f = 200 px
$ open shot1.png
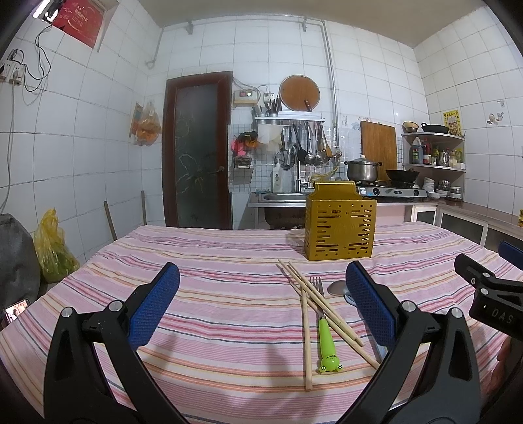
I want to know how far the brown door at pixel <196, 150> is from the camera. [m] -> 1.702m
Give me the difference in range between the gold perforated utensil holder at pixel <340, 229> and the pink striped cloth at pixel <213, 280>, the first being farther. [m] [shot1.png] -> 0.072m
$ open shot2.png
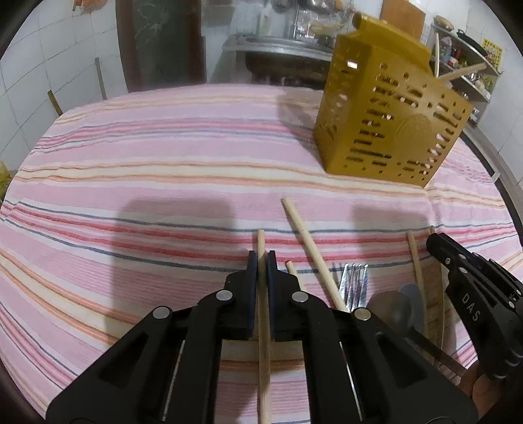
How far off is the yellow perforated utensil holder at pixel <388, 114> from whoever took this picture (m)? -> 0.130m
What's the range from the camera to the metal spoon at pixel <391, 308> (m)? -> 0.107m
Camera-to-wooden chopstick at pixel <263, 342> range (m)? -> 0.098m
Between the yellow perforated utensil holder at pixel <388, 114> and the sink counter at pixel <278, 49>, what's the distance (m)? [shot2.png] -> 0.770m
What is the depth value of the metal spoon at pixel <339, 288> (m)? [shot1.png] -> 0.291m
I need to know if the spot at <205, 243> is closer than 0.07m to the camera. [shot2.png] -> no
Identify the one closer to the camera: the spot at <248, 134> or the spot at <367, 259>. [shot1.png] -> the spot at <367, 259>
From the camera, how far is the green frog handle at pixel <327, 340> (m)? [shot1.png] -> 0.180m
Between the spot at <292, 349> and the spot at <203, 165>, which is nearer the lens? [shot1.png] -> the spot at <292, 349>
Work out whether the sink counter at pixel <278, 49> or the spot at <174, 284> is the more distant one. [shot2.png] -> the sink counter at pixel <278, 49>
